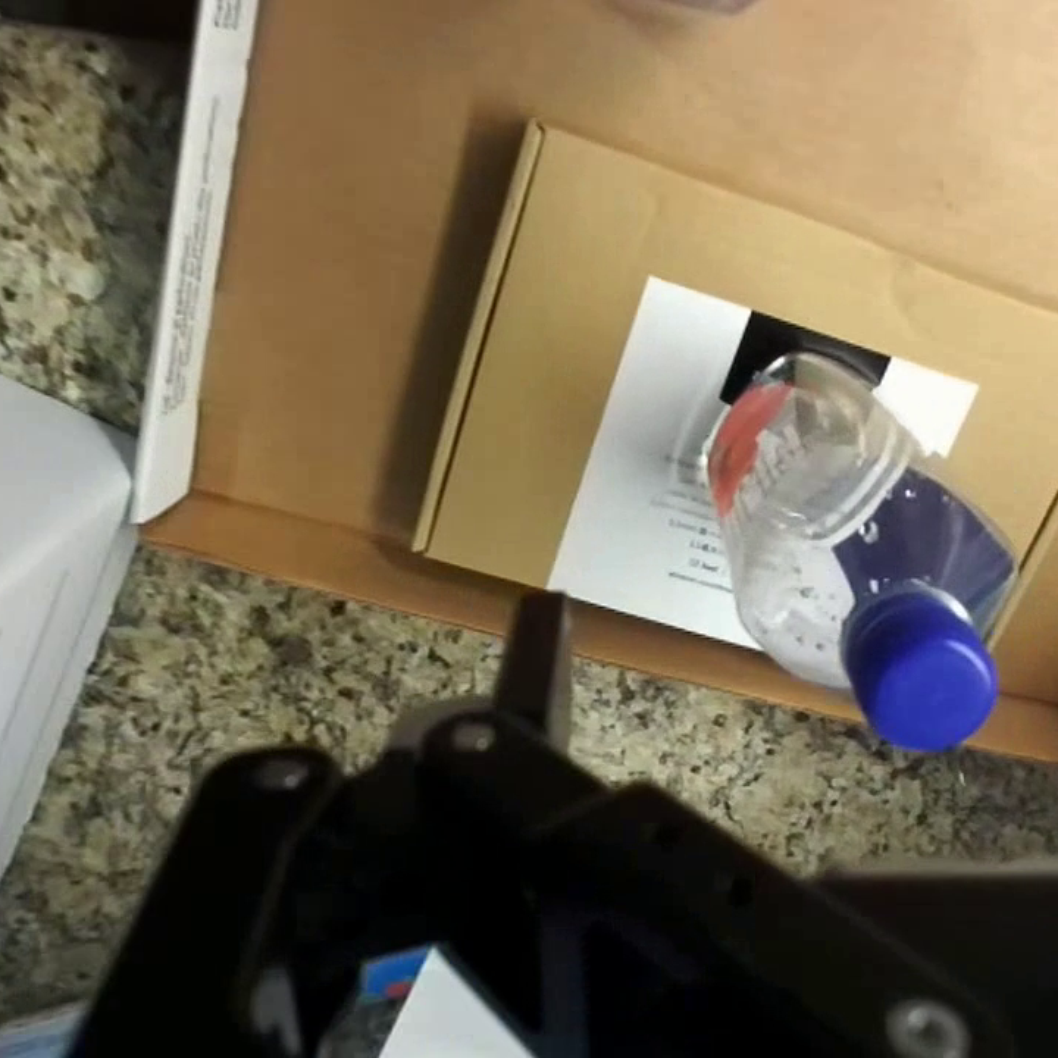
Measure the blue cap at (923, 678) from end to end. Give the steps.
True size: about 3.6 cm
Endpoints: (878, 598), (960, 744)
Apparent size = sqrt((960 - 878)^2 + (744 - 598)^2) = 167 px
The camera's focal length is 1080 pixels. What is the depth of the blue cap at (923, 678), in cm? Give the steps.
Depth = focal length * true size / apparent size = 1080 * 3.6 / 167 = 23.3 cm
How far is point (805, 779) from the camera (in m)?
0.50
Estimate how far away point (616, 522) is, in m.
0.41
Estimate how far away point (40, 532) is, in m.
0.33
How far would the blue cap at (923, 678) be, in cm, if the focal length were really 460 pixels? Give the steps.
Depth = focal length * true size / apparent size = 460 * 3.6 / 167 = 9.9 cm
